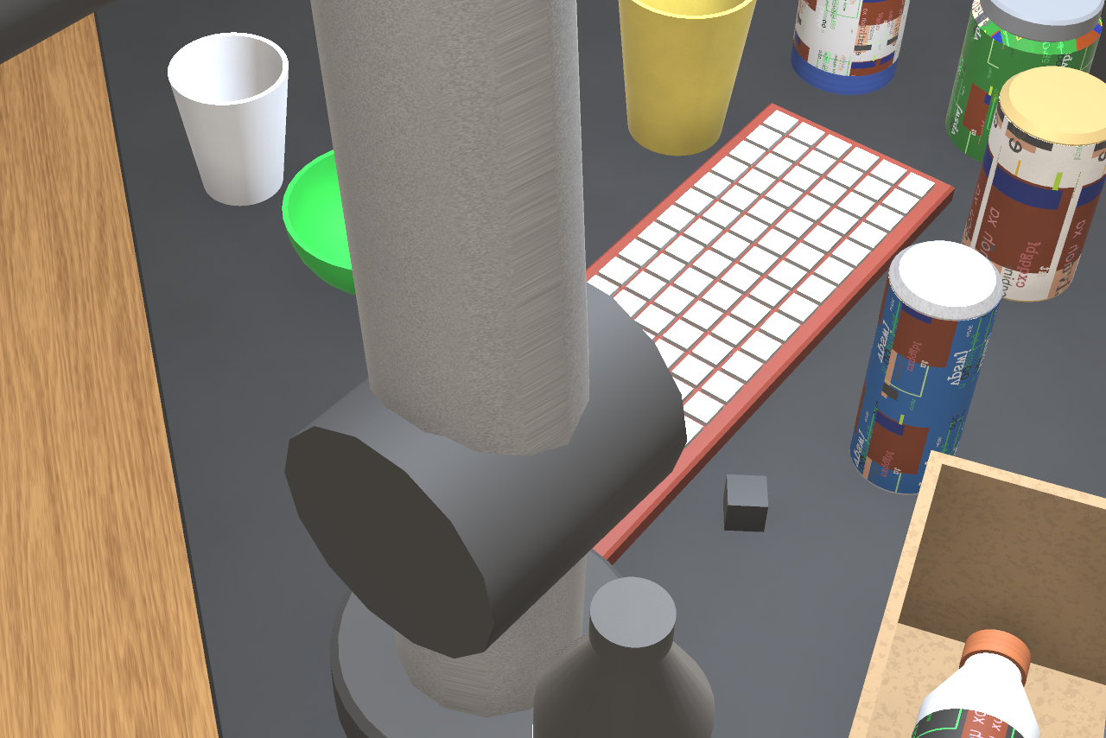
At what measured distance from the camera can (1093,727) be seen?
80.4 centimetres

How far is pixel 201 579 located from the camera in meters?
0.853

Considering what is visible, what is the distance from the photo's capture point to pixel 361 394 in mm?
663

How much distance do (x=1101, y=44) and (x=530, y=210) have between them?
1159 mm

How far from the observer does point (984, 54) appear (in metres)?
1.032

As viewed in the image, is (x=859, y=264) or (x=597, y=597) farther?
(x=859, y=264)

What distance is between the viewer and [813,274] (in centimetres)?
99.2

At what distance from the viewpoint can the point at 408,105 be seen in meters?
0.538

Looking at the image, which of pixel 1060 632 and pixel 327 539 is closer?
pixel 327 539

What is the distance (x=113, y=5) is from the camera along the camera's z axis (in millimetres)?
1178

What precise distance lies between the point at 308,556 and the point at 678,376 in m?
0.217

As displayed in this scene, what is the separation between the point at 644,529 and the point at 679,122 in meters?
0.295

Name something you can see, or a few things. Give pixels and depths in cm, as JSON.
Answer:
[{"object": "cube", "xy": [745, 503], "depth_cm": 86.8}, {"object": "cup", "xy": [238, 129], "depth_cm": 99.1}]

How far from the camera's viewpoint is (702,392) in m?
0.927

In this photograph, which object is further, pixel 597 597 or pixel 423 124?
pixel 597 597

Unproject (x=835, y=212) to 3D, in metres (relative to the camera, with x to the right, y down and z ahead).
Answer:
(0.164, -0.091, 1.025)

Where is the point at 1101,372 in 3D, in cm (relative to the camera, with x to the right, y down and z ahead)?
(30.1, 0.2, 96.4)

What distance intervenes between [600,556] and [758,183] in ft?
1.011
